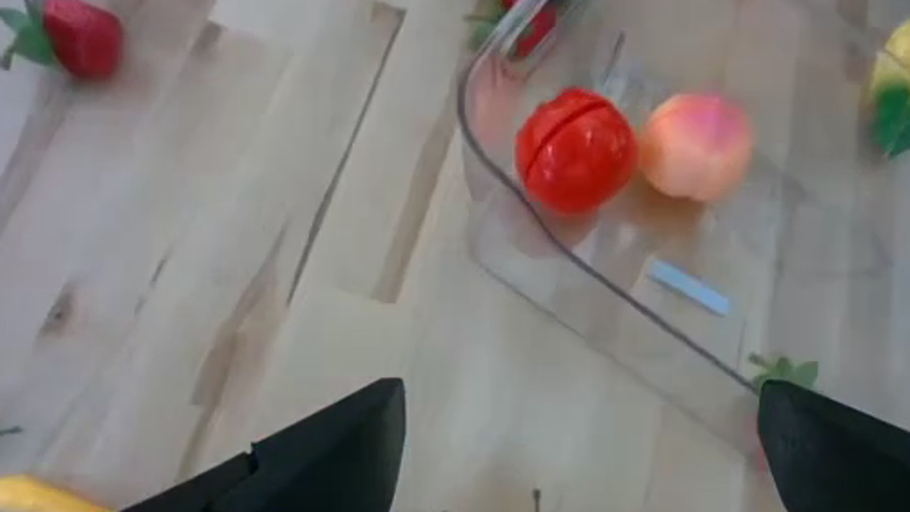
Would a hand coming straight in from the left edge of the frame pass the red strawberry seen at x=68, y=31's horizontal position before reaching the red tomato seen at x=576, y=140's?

yes

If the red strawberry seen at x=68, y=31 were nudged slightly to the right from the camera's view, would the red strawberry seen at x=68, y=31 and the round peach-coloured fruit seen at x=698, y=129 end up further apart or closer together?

closer together

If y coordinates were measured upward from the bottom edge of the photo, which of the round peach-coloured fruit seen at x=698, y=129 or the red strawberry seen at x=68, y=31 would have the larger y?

the red strawberry

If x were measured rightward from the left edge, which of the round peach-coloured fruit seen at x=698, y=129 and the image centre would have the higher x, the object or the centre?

the object

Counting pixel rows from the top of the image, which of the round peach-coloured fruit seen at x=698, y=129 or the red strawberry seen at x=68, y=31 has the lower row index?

the red strawberry

